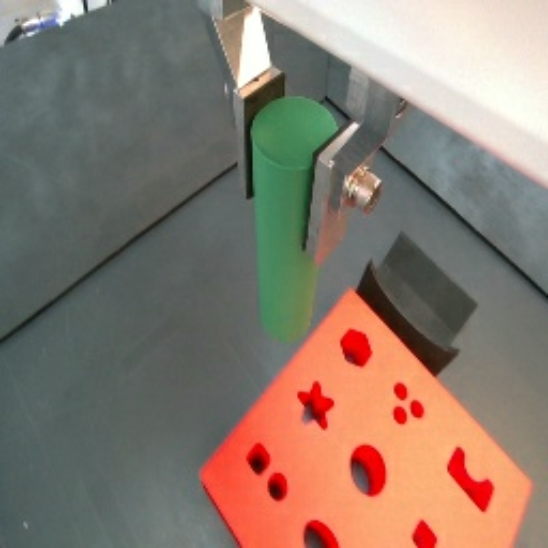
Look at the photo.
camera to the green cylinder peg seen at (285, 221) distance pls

14.6 cm

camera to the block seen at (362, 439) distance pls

32.5 cm

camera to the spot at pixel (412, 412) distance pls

35.5 cm

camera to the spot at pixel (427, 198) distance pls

54.6 cm

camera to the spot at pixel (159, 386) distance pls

37.9 cm

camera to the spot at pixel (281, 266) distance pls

16.6 cm

